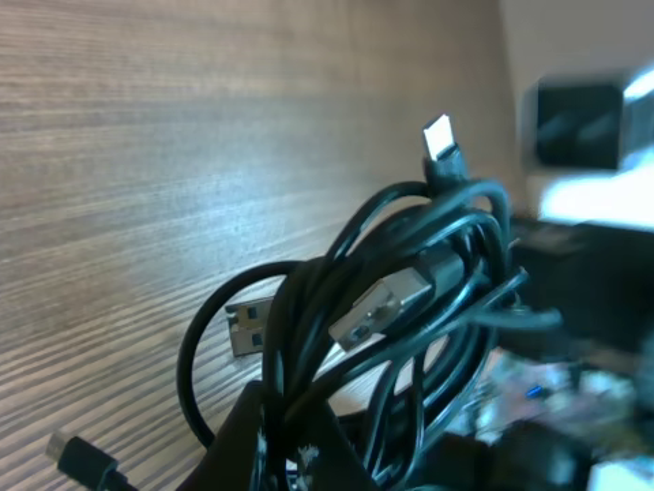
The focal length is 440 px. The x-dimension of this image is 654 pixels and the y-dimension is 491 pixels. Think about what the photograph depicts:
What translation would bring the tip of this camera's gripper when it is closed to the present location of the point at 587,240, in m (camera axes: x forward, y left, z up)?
(0.089, -0.112, 0.036)

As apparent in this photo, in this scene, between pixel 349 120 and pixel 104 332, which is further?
pixel 349 120

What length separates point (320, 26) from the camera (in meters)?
0.42

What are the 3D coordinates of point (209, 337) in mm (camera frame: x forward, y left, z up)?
(306, 84, -65)

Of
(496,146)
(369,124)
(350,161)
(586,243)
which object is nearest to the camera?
(586,243)

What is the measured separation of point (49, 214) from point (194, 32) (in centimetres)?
16.9

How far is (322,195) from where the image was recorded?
1.339ft

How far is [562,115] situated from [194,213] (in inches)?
8.74

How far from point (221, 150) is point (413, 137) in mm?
289

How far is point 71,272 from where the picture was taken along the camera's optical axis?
23.8 centimetres

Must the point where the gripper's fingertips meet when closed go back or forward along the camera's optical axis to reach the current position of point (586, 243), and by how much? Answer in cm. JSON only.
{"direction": "forward", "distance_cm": 8.9}

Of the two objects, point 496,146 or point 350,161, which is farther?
point 496,146

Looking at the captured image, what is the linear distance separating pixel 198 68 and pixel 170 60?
0.073 feet

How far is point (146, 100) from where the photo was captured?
0.28m

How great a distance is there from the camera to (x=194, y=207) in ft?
0.99

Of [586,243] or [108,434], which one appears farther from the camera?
[108,434]

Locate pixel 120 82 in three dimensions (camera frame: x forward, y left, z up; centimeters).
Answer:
(26.7, 13.0, 10.3)

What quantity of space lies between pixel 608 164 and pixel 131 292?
0.839 feet

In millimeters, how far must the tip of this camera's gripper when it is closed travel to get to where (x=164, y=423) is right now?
220

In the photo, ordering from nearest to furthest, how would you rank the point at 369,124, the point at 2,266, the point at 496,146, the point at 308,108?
the point at 2,266
the point at 308,108
the point at 369,124
the point at 496,146

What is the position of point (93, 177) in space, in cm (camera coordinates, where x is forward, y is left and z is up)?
(25.1, 13.9, 4.0)

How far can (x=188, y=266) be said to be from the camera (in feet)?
0.97

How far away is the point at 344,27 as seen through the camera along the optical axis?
0.45 m

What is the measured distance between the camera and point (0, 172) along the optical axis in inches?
8.44

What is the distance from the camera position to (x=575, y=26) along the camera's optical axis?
74.5 cm

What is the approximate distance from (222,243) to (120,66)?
0.442 feet

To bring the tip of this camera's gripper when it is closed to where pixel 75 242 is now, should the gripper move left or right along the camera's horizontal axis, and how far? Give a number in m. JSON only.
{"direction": "left", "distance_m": 0.135}
